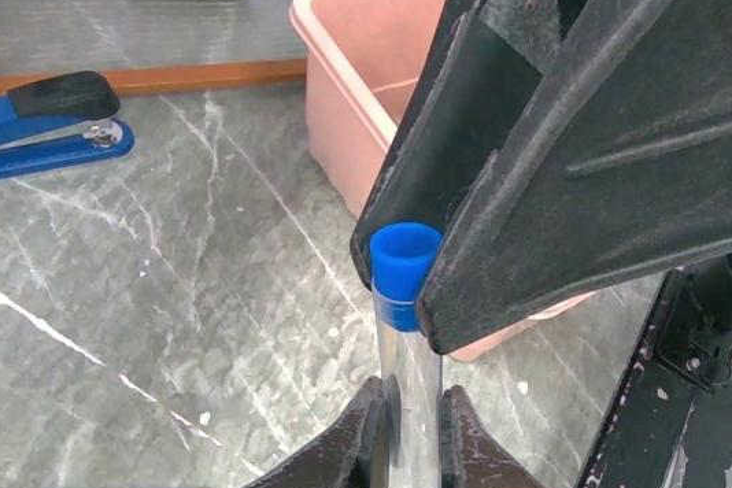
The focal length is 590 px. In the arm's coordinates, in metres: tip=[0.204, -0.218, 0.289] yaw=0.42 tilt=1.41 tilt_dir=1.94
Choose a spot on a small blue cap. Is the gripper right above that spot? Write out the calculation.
Small blue cap: at (405, 243)
Where the gripper would land: (421, 395)
Gap right in the picture: about -0.017 m
Gap up in the picture: about 0.006 m
Picture right, in the arm's axes = (cos(yaw), sin(yaw)) = (cos(0.42), sin(0.42)) = (0.913, 0.408)
Picture up, in the arm's axes = (-sin(yaw), cos(yaw)) = (-0.408, 0.913)
Move = gap right * picture right + gap up * picture up = -0.017 * (0.913, 0.408) + 0.006 * (-0.408, 0.913) = (-0.018, -0.001) m
Target = tip + move = (0.204, -0.218) + (-0.018, -0.001) = (0.186, -0.219) m
Length of the move = sqrt((-0.018)^2 + (-0.001)^2) = 0.018 m
Lined up (within 0.02 m)? 0.018 < 0.02, so yes
